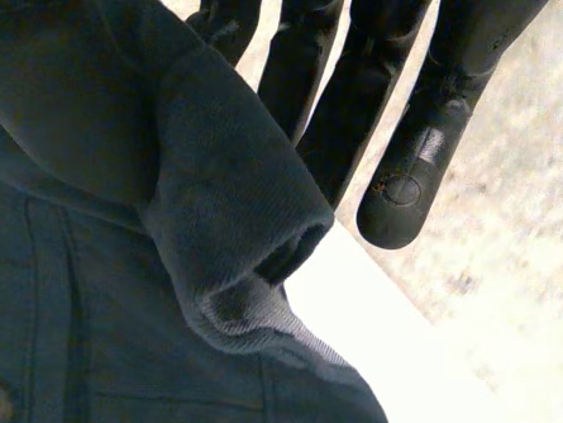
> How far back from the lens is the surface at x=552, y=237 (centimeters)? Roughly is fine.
Seen from the camera, the surface at x=552, y=237 lies at a depth of 62 centimeters.
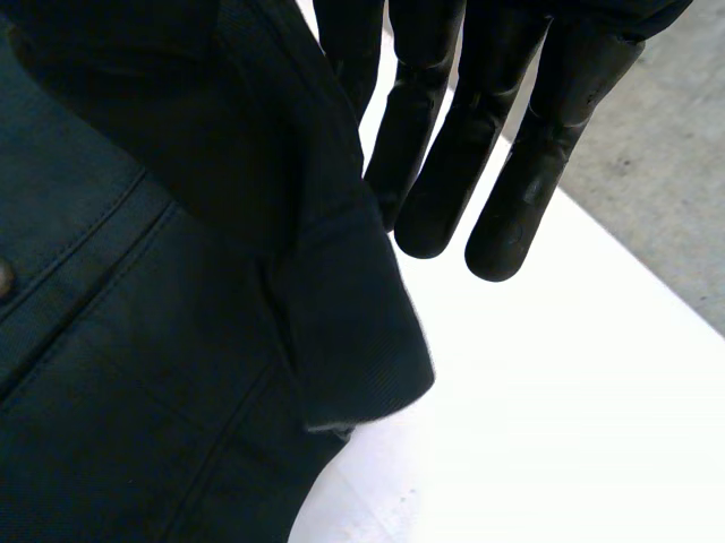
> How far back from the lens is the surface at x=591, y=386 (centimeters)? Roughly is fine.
Seen from the camera, the surface at x=591, y=386 lies at a depth of 33 centimeters.
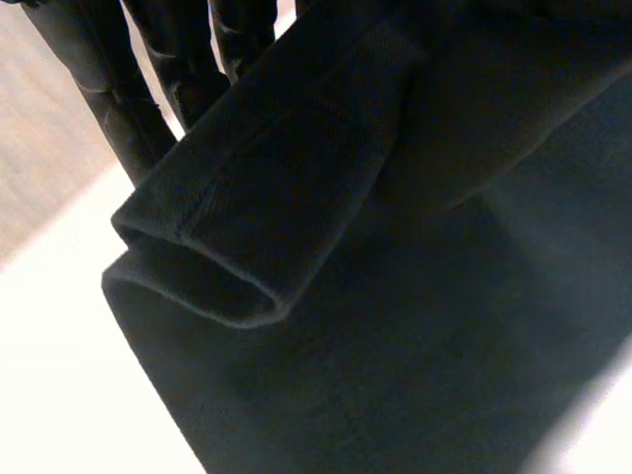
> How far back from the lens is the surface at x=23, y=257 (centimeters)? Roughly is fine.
Seen from the camera, the surface at x=23, y=257 lies at a depth of 60 centimeters.
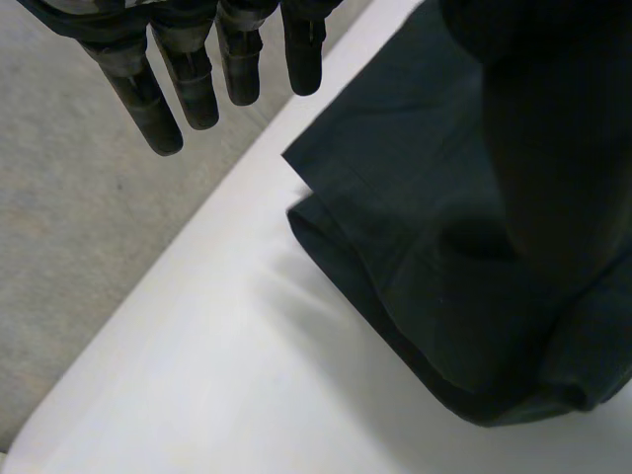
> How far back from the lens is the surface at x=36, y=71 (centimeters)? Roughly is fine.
Seen from the camera, the surface at x=36, y=71 lies at a depth of 44 centimeters.
